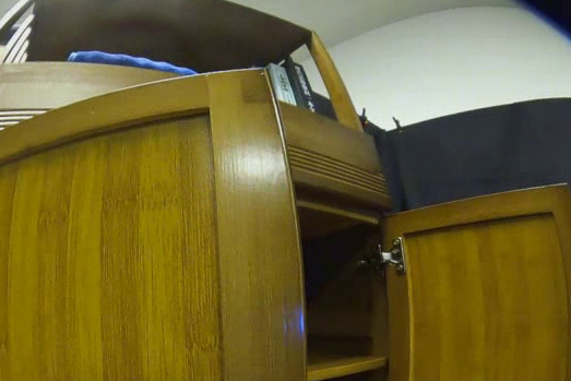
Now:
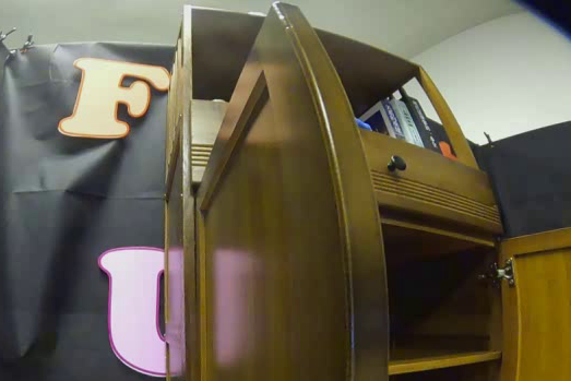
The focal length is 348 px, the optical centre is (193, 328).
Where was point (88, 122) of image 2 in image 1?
out of view
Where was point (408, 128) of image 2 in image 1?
[283, 92]
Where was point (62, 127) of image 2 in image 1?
out of view
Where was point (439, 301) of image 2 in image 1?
[308, 295]
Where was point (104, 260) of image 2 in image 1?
out of view
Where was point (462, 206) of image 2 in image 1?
[326, 168]
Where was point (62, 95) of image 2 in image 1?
out of view
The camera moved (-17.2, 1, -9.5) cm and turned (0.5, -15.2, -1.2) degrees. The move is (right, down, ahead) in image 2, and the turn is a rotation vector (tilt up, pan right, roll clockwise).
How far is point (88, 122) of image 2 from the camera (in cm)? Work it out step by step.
Same point in image 1: out of view, so can't triangulate
Depth by eye ≈ 64.0 cm
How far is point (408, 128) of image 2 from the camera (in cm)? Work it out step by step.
Same point in image 1: (283, 92)
Lens distortion: too large to triangulate
Depth by eye ≈ 51.3 cm
